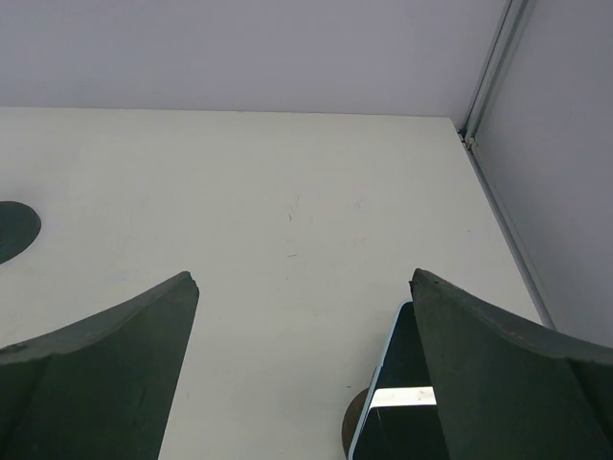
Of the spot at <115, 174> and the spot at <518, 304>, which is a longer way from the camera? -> The spot at <115, 174>.
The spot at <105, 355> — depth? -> 0.083 m.
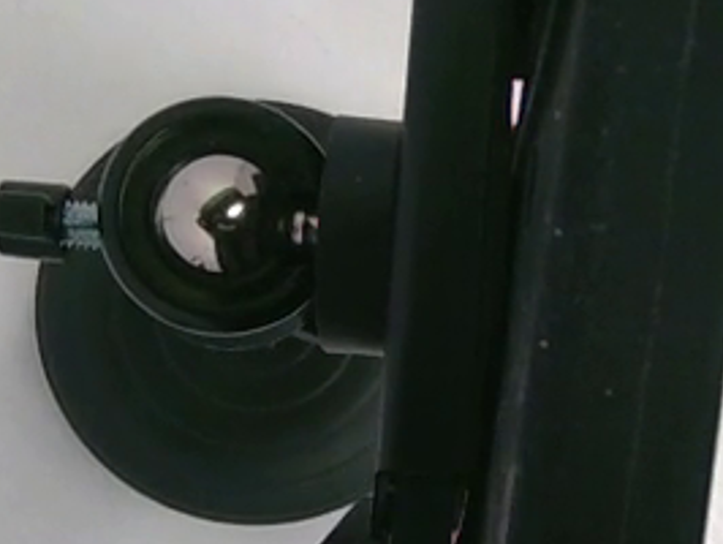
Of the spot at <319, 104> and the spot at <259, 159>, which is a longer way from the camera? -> The spot at <319, 104>.
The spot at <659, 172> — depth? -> 0.073 m.
